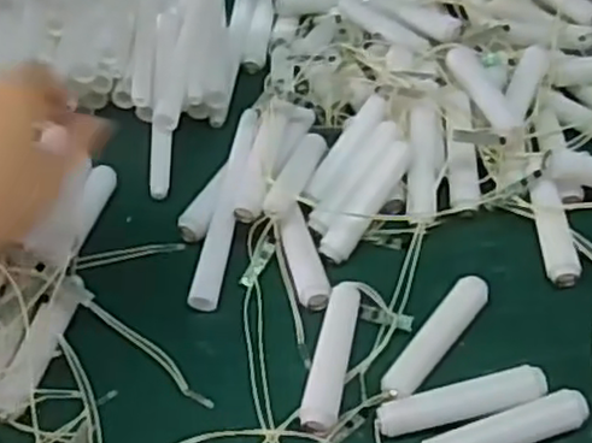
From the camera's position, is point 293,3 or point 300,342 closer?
point 300,342

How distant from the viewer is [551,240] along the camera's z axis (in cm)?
49.9

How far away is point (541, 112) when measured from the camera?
1.899ft

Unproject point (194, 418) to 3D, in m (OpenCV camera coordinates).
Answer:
(-0.054, 0.105, 0.445)

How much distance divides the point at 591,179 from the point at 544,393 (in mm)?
164

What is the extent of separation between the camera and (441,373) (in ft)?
1.48

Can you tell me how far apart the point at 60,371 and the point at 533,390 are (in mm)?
258

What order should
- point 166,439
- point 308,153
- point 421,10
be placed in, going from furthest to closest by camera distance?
1. point 421,10
2. point 308,153
3. point 166,439

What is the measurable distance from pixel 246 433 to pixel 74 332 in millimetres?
121

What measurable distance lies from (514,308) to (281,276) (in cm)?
14.0

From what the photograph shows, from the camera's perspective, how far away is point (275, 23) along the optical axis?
2.205ft

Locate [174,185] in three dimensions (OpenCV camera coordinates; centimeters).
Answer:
(-8.3, -2.5, 56.1)

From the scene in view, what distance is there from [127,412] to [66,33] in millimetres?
307

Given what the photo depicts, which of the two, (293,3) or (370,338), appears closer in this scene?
(370,338)

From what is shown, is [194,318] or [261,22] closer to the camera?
[194,318]

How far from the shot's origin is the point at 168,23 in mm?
614

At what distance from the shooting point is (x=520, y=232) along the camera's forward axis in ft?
1.71

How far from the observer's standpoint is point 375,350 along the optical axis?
0.46 metres

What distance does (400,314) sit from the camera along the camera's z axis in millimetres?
470

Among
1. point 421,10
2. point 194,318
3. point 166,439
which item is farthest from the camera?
point 421,10

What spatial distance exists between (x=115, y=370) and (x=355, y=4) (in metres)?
0.35

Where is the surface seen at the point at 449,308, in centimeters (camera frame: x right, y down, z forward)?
(8.9, 5.0, 47.0)

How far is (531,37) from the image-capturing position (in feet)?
1.97
